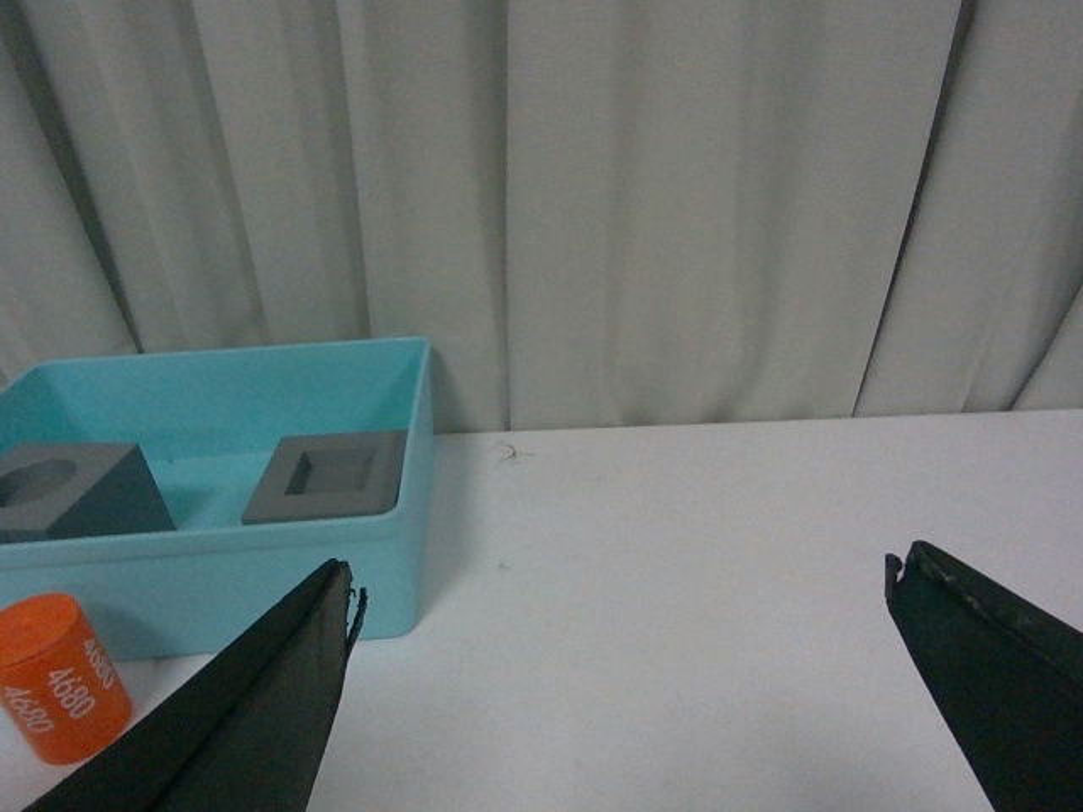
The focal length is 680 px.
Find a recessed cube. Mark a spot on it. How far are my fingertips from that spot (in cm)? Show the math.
Where the fingertips would meet: at (595, 565), depth ≈ 10.0 cm
Recessed cube: at (317, 474), depth ≈ 44.5 cm
Forward = object depth − fingertip depth = 44.5 − 10.0 = 34.5 cm
Right of the fingertips ≈ -15.7 cm
Down from the fingertips ≈ 1.8 cm
Total distance = √(forward² + right² + down²) = √(34.5² + (-15.7)² + 1.8²) = 37.9 cm
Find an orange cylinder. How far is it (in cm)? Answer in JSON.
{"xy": [65, 701], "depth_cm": 33.2}
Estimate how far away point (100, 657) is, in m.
0.353
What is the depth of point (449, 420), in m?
0.618
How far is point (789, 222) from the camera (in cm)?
51.6
